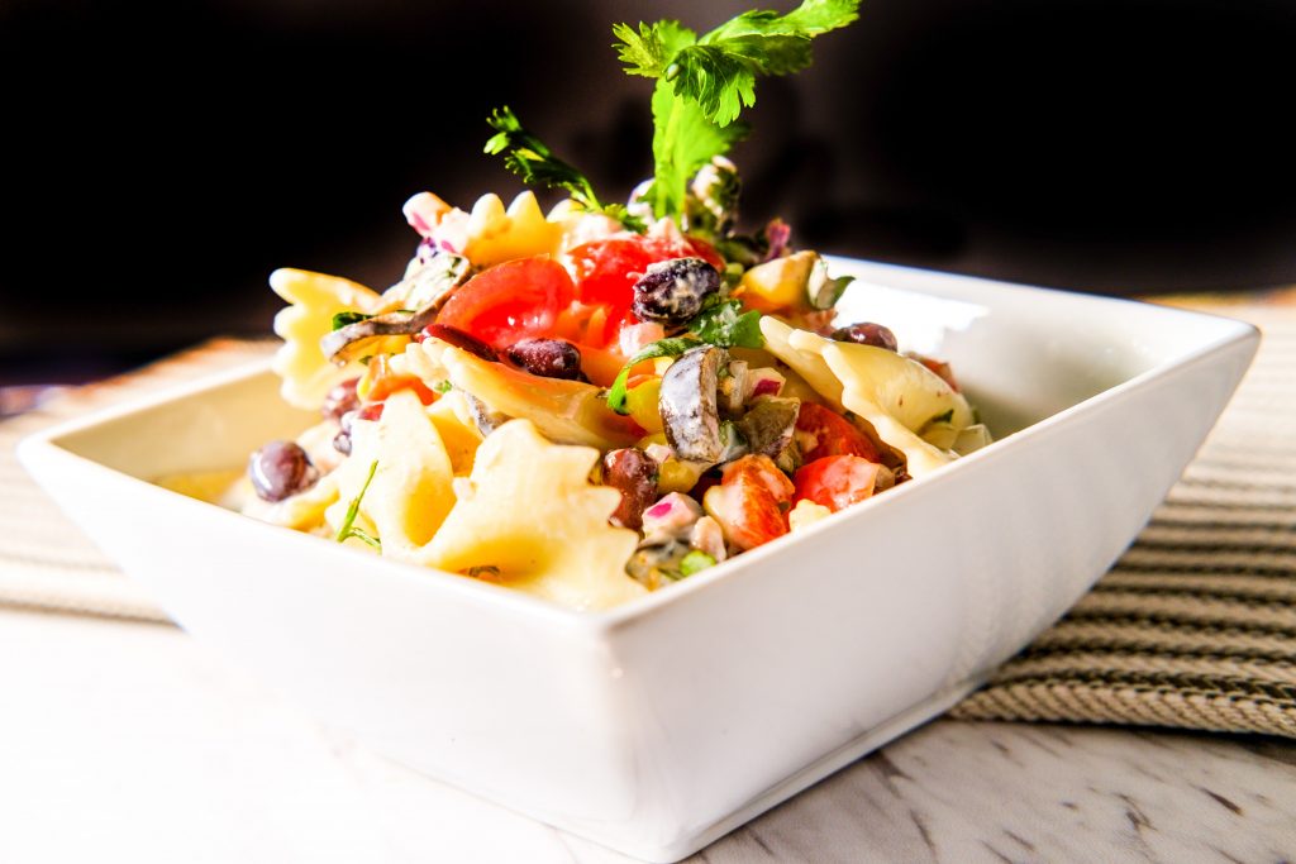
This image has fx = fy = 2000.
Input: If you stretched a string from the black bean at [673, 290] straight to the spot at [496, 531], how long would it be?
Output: 45 millimetres
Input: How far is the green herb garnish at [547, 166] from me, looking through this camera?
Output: 317 millimetres
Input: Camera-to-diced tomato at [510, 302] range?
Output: 286 millimetres
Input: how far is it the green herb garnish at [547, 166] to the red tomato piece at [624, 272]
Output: 35 millimetres
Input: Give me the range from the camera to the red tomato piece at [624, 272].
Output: 290 millimetres
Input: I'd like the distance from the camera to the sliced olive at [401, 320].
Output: 289 millimetres
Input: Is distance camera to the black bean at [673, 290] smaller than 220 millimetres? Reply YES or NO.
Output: NO
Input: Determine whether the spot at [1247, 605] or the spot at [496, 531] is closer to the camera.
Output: the spot at [496, 531]
